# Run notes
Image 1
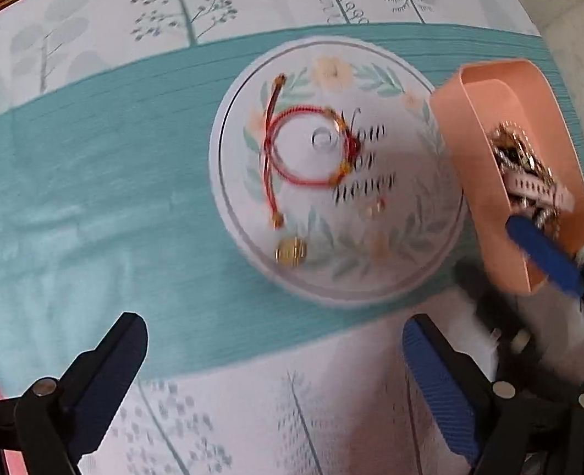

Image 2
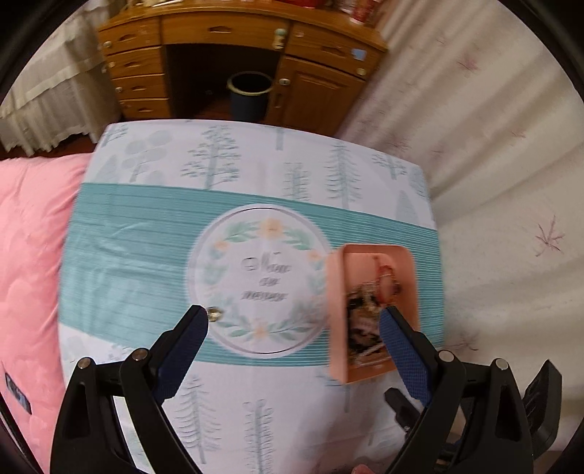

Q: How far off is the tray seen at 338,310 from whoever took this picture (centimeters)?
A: About 26.1 centimetres.
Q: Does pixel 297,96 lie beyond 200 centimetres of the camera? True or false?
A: False.
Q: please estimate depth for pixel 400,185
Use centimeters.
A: About 38.7 centimetres.
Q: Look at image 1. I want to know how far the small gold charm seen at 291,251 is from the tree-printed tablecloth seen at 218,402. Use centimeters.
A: About 11.8 centimetres.
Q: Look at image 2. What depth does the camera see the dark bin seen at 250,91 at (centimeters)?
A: About 94.6 centimetres.
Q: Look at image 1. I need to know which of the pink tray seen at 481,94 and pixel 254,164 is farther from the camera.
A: The pink tray seen at 481,94.
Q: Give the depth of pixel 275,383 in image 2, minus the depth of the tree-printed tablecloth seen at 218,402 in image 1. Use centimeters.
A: 4.0 centimetres.
